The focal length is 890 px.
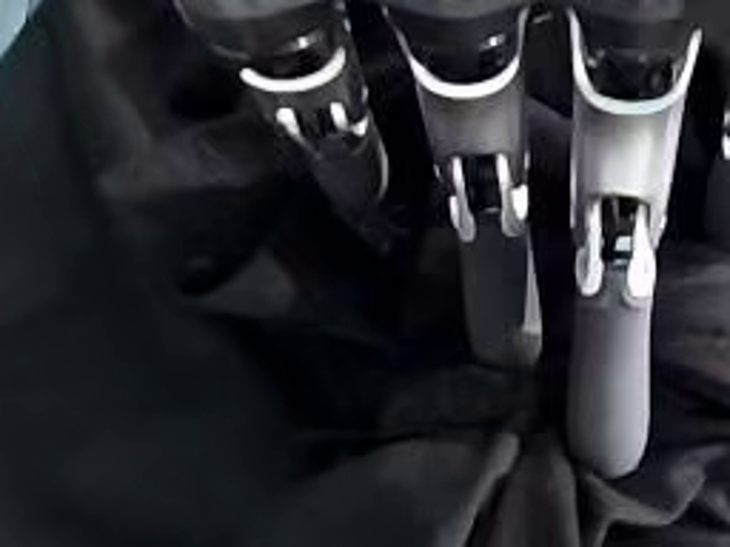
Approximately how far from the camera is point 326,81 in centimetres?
12.3

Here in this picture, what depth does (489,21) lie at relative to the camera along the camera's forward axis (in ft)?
0.336

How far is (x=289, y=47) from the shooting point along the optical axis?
0.112 metres

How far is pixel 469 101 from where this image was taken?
114 mm
